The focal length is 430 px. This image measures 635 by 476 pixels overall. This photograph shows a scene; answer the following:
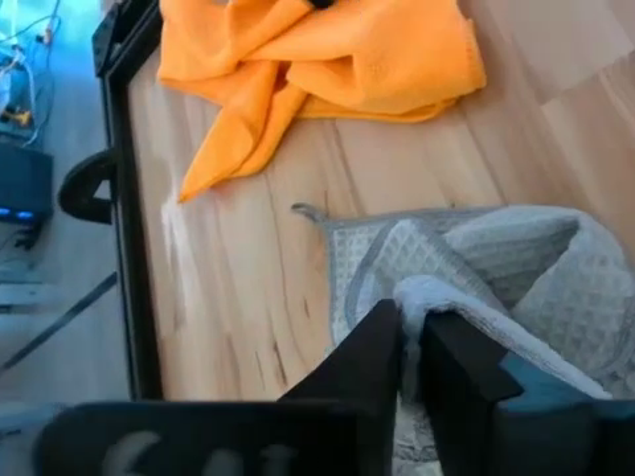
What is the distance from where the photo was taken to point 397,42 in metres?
0.220

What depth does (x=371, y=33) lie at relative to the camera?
226 millimetres

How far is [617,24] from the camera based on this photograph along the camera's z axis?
0.578 ft

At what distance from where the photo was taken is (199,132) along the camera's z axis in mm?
393

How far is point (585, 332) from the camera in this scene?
15.4cm

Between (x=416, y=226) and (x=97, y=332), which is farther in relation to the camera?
(x=97, y=332)

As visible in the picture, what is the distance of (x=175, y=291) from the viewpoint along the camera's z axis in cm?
38.8

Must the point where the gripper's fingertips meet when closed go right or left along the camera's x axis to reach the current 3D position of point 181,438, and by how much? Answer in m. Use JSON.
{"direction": "left", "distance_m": 0.033}

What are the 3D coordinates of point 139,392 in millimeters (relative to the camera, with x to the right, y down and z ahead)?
(-148, 130, 375)

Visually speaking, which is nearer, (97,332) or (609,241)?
(609,241)

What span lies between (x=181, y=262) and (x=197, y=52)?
0.173 m

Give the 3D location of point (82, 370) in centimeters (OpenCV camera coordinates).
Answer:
(-128.5, 73.5, 249.1)

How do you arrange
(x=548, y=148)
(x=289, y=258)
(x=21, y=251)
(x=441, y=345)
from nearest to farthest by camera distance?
1. (x=441, y=345)
2. (x=548, y=148)
3. (x=289, y=258)
4. (x=21, y=251)

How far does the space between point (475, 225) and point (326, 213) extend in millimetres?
112

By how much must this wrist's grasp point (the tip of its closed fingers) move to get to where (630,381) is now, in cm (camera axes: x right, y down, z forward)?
(9.5, 3.4, 4.0)

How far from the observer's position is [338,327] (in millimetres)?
250

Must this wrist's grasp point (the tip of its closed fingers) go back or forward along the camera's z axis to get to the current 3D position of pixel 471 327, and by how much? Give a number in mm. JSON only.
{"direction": "back", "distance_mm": 25}

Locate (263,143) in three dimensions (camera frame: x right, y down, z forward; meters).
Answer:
(-0.037, -0.067, 0.308)

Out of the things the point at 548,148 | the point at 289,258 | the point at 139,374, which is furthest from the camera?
the point at 139,374

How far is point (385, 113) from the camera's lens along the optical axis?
0.794 ft

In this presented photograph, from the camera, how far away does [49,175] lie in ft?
10.349

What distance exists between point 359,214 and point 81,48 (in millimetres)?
3506

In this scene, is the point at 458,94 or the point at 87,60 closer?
the point at 458,94

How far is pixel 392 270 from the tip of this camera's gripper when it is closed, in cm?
10.6

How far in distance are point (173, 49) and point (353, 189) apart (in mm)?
245

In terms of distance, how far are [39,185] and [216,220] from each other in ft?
10.707

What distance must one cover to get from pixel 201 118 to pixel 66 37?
3.653 metres
